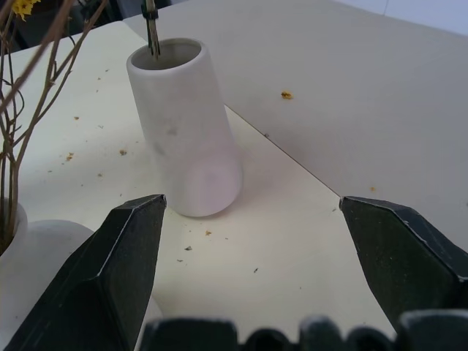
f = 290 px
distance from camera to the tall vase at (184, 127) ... 20.5 cm.
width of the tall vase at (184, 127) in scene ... 6.5 cm.
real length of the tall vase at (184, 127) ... 14.7 cm.
